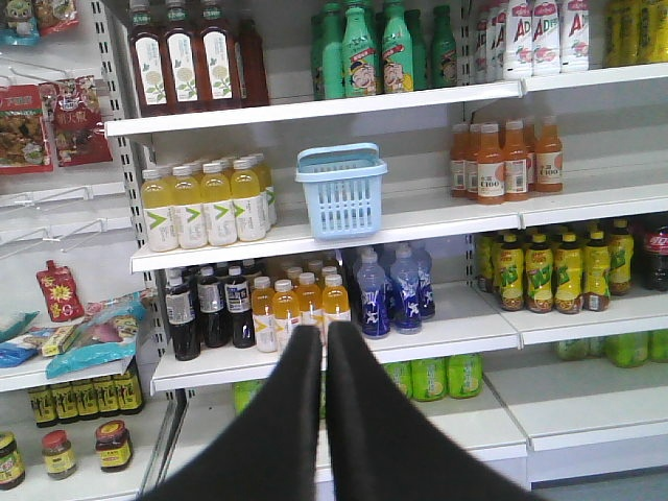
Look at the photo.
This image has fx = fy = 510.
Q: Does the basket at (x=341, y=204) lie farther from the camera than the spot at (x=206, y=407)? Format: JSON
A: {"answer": false}
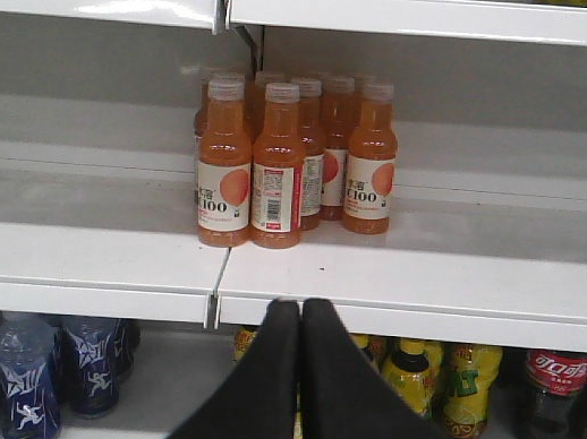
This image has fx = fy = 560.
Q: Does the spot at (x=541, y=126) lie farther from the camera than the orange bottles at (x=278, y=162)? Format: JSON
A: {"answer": true}
